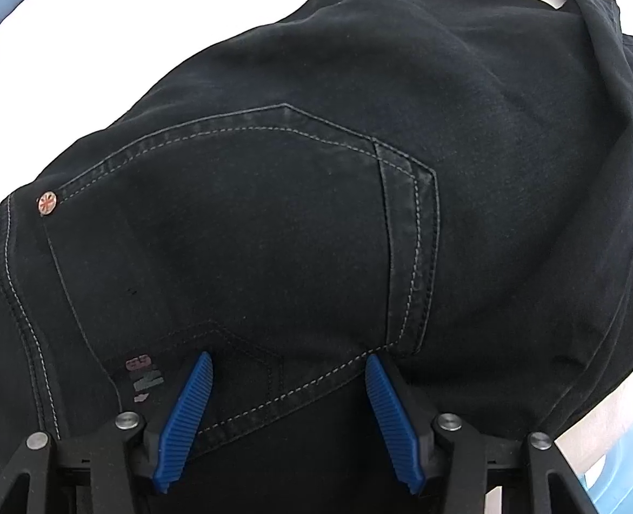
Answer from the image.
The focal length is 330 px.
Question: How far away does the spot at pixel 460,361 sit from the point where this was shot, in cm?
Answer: 12.0

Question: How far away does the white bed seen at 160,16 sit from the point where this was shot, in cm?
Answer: 19.9

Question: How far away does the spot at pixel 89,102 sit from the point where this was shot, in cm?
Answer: 17.1

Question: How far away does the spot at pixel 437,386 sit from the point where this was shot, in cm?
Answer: 12.0

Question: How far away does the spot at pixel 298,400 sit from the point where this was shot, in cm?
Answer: 11.5

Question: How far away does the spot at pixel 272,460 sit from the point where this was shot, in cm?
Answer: 10.9

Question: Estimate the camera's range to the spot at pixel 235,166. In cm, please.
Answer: 12.9

